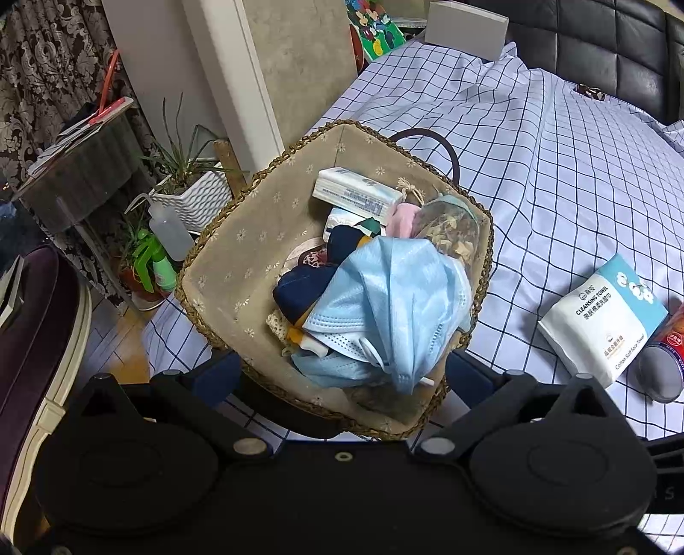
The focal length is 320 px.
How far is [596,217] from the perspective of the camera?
1.106ft

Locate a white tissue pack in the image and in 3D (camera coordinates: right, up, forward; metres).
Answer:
(354, 194), at (0.009, 0.071, 0.266)

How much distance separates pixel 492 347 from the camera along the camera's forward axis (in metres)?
0.29

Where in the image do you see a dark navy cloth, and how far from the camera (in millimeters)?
(308, 290), 200 millimeters

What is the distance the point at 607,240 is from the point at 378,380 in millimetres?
368

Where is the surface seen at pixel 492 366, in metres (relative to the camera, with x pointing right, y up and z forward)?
(0.142, -0.084, 0.275)

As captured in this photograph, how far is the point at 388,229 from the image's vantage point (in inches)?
10.39

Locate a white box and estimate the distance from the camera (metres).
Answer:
(465,28), 0.543 metres

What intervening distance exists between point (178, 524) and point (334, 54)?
2.518ft

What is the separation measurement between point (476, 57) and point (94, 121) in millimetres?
887

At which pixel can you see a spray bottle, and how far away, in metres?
(164,274), 0.717 metres

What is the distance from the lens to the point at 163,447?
0.05 metres

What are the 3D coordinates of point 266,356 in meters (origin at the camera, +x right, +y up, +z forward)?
(-0.051, -0.051, 0.201)

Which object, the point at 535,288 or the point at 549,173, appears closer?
the point at 535,288

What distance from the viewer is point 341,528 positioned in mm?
38

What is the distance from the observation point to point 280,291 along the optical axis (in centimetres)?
20.8

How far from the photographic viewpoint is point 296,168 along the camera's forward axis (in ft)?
0.82

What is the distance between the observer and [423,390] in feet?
0.62

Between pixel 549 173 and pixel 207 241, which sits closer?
pixel 207 241

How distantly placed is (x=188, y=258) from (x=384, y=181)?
0.20 meters

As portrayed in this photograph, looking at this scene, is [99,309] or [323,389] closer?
[323,389]
